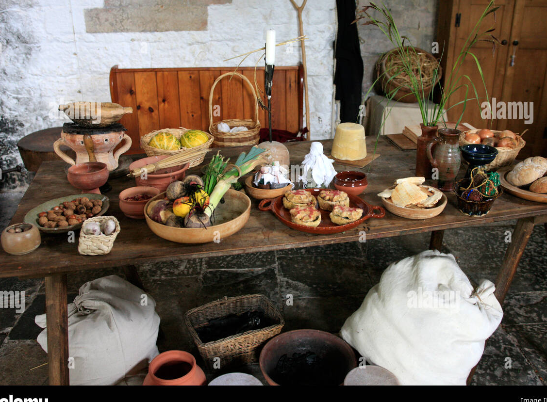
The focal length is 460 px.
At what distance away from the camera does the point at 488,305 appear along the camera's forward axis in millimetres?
2166

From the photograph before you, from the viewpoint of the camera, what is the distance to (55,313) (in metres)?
1.94

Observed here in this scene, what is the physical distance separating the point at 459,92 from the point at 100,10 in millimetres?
3857

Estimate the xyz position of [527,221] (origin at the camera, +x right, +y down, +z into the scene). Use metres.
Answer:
(1.26, 0.10, 2.26)

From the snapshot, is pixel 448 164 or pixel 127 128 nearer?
pixel 448 164

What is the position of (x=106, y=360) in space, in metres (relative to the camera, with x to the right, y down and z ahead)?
(-0.81, 0.77, 2.28)

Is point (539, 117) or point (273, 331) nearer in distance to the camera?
point (273, 331)

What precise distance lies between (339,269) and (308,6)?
8.28ft

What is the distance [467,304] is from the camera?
6.84 ft

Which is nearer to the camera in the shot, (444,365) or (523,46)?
(444,365)

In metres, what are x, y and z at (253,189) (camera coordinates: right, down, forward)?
(-0.10, -0.06, 2.25)

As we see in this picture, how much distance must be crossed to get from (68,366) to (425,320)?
160 centimetres

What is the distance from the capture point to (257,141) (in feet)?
12.3

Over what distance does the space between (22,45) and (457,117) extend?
456cm

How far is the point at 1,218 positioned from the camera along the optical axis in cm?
421

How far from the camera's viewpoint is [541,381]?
8.04ft

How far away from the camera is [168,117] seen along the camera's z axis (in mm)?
4427

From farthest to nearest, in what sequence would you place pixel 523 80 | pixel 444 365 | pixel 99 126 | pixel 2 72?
1. pixel 523 80
2. pixel 2 72
3. pixel 99 126
4. pixel 444 365

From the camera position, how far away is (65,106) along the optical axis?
250cm

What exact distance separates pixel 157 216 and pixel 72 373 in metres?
0.94

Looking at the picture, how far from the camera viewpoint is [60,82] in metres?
4.37

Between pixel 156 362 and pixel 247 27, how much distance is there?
3.24 meters

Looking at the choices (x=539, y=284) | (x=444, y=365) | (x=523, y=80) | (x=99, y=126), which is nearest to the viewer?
(x=444, y=365)
